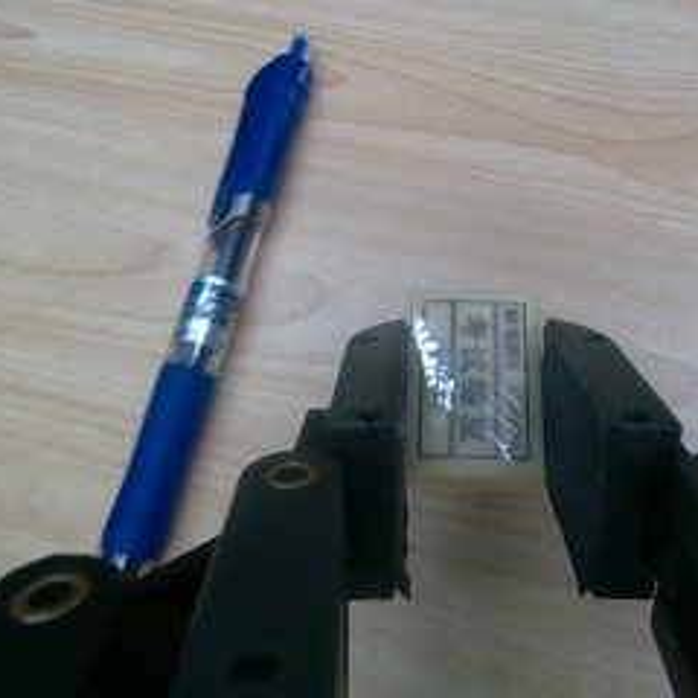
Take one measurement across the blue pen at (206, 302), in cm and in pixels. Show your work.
True size ≈ 1.1 cm
Endpoints: (188, 296), (237, 312)
Size in pixels = sqrt((237 - 188)^2 + (312 - 296)^2) = 52 px
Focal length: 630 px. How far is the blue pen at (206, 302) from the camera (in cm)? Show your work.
Distance from the camera = focal length * true size / size in pixels = 630 * 1.1 / 52 = 13.3 cm
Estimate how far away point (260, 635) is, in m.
0.05
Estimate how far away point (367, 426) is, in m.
0.07
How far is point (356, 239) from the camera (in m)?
0.15
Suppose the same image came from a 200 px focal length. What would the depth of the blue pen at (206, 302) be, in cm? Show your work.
Distance from the camera = focal length * true size / size in pixels = 200 * 1.1 / 52 = 4.2 cm
